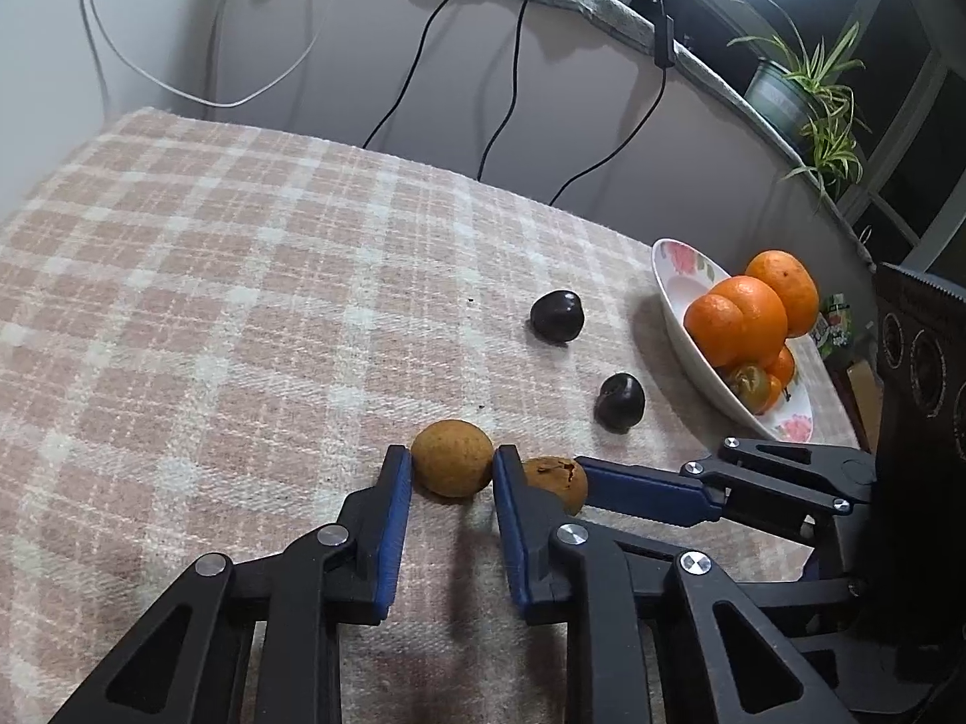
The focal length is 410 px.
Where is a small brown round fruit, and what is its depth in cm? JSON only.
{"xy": [451, 452], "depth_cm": 11.8}
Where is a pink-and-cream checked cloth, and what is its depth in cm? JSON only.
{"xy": [196, 341], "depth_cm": 12.4}
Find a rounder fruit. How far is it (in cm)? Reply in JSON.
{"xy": [761, 305], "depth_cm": 19.6}
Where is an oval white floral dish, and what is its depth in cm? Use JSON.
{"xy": [683, 272], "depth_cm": 27.0}
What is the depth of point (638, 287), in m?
0.269
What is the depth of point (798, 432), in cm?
19.5
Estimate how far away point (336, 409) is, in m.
0.131
